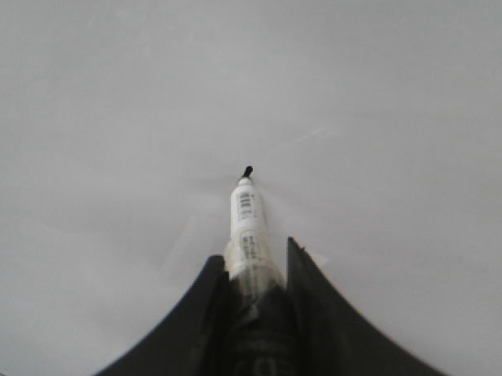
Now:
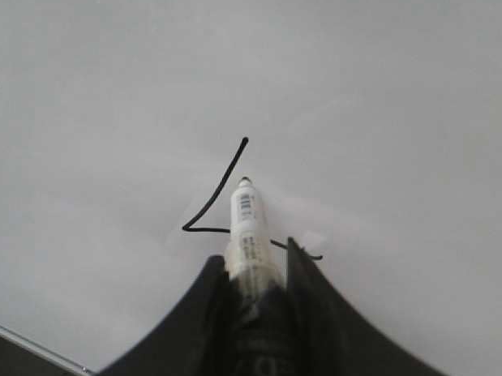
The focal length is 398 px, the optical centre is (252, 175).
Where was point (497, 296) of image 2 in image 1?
out of view
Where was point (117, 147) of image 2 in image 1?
[109, 169]
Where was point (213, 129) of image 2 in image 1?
[211, 148]
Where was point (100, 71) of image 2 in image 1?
[88, 88]
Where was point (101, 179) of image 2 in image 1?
[92, 202]
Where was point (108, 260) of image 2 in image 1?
[100, 287]
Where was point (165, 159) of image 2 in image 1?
[160, 180]
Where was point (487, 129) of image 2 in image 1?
out of view
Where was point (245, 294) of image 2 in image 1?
on the gripper
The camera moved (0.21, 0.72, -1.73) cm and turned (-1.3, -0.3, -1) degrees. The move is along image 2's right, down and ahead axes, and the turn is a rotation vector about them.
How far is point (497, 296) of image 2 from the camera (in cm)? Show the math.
Match in image 1: out of view, so can't triangulate
Depth ≈ 21.5 cm
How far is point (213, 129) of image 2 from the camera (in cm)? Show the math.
Match in image 1: (211, 148)
Lens distortion: small
Corrected for the turn = (211, 148) rotated by (1.3, 0.3, 1) degrees = (214, 138)
Parallax in y = 138 - 129 = 9 px, too small to triangulate
Depth ≈ 23.4 cm
